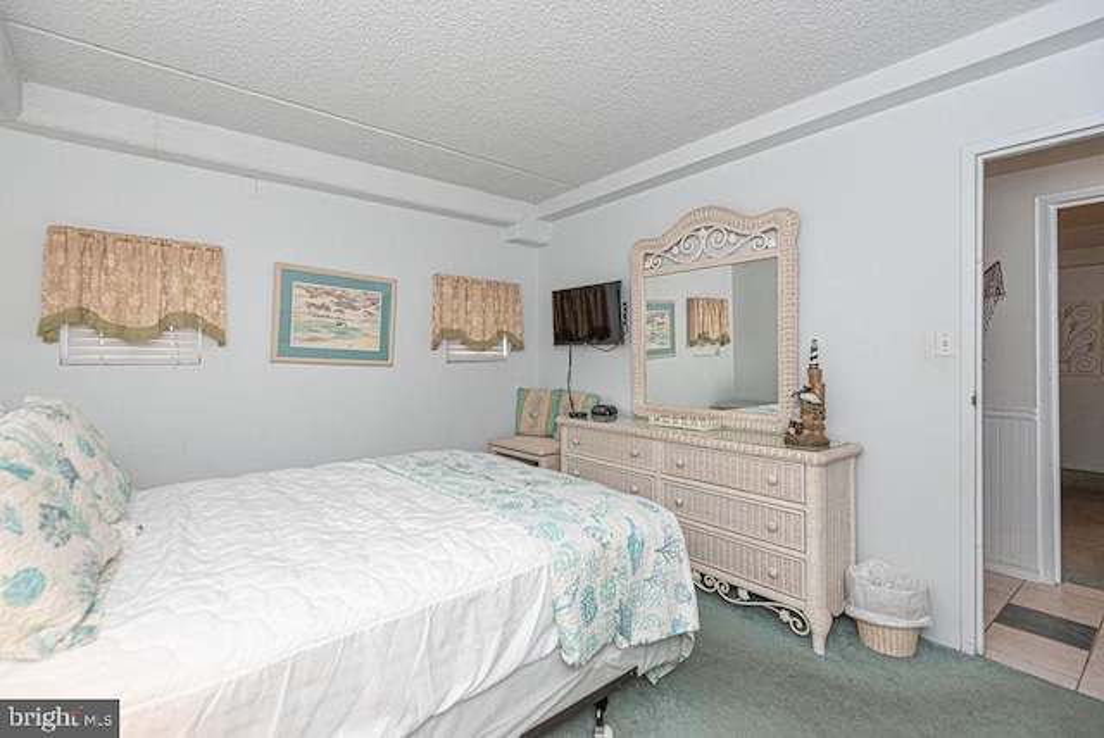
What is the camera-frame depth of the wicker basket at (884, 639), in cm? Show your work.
Opposite edges: (855, 627), (920, 635)
Real span across the line of sight ≈ 28.0 cm
Apparent span = √((920 − 855)² + (635 − 627)²) = 65 px
Focal length ≈ 510 px
Distance = focal length × real span ÷ apparent span = 510 × 28.0 ÷ 65 = 219.7 cm
